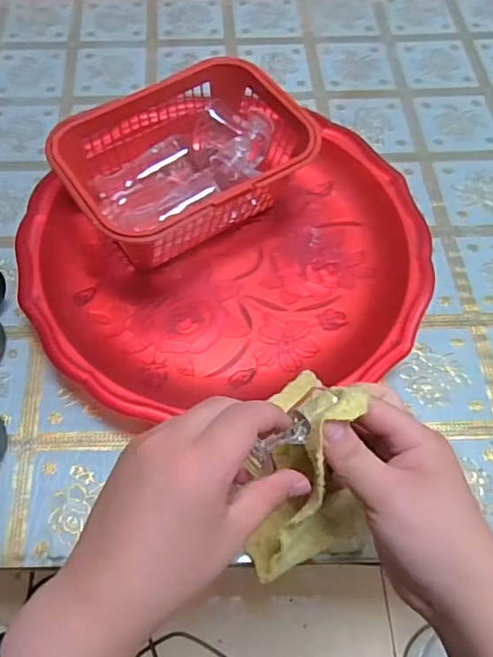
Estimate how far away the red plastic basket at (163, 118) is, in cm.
49.8
